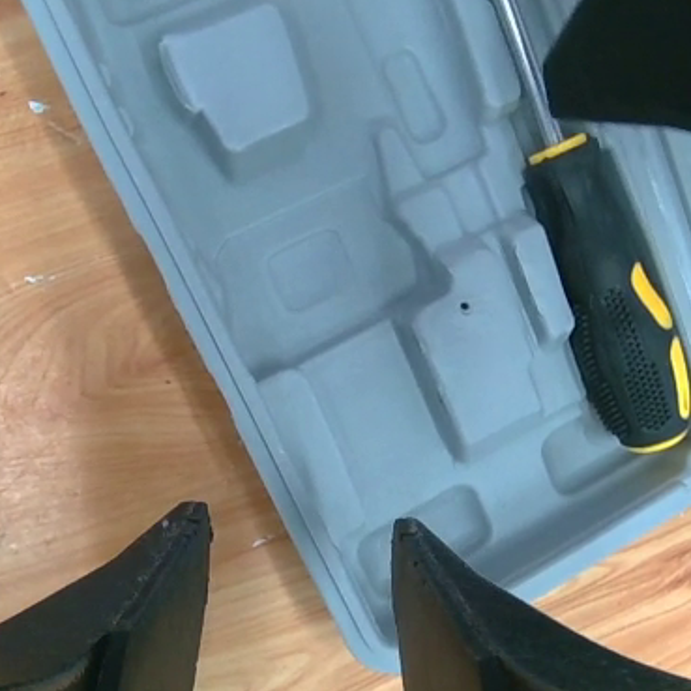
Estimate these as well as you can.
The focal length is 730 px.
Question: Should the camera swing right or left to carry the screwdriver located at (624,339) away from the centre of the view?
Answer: Left.

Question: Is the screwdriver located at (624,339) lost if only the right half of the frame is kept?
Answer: No.

